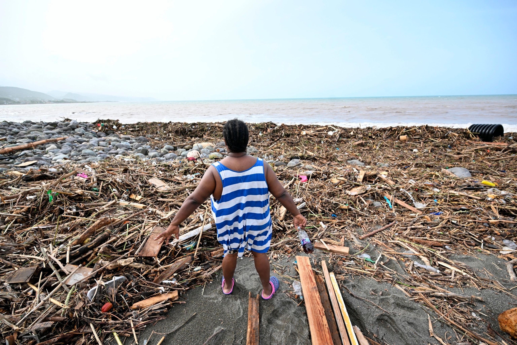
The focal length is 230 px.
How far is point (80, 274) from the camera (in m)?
2.42
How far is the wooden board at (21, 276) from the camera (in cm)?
235.5
